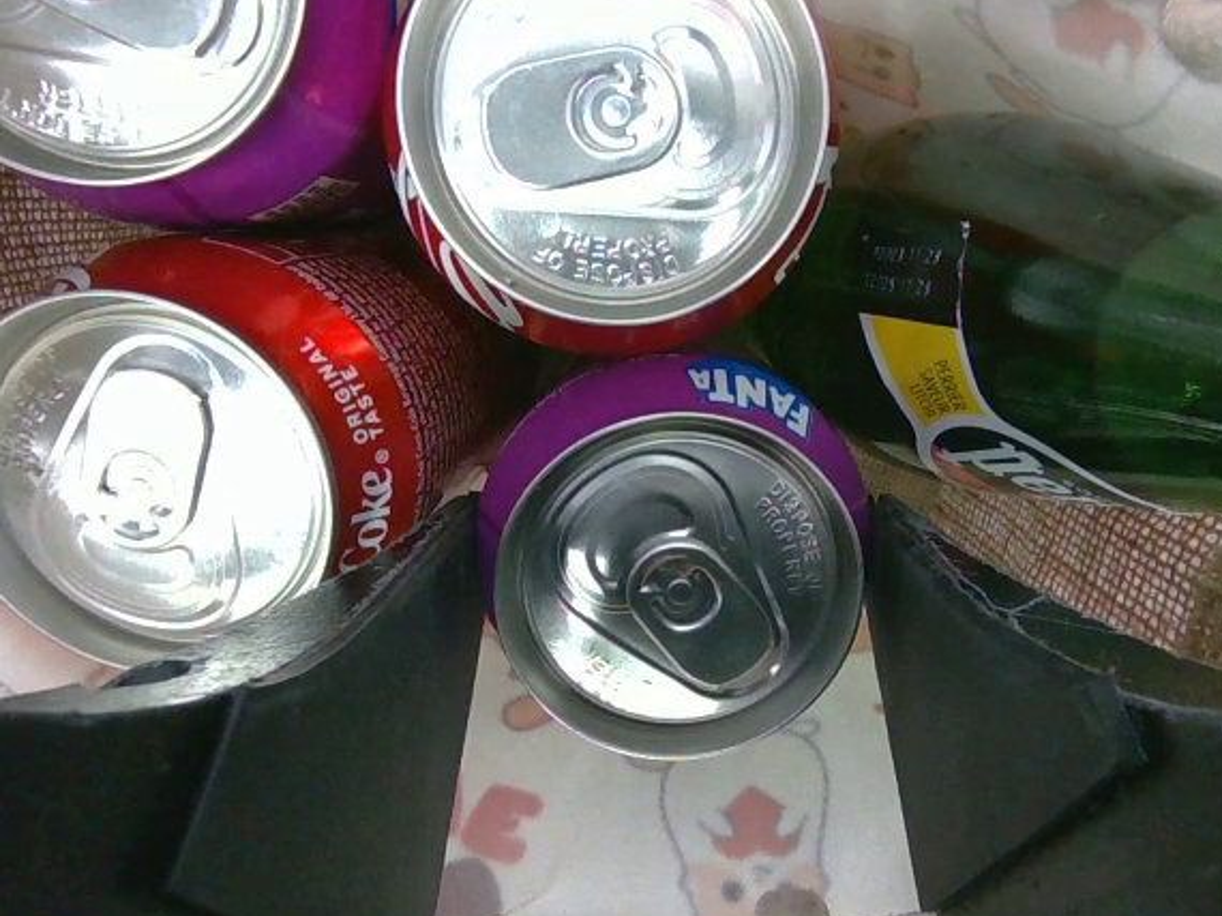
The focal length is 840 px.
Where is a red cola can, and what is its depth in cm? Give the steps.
Position in the image: (612, 138)
Opposite edges: (386, 135), (837, 135)
Span in pixels = 837 − 386 = 451 px
Real span ≈ 5.6 cm
Depth = focal length × real span ÷ span in pixels = 840 × 5.6 ÷ 451 = 10.4 cm
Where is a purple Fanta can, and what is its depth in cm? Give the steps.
Position in the image: (674, 530)
Opposite edges: (481, 557), (862, 557)
Span in pixels = 862 − 481 = 381 px
Real span ≈ 5.7 cm
Depth = focal length × real span ÷ span in pixels = 840 × 5.7 ÷ 381 = 12.6 cm
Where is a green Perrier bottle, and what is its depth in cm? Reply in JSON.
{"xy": [1040, 309], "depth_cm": 9.4}
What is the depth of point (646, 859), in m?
0.15
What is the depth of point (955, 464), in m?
0.12
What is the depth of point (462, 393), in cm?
13.5
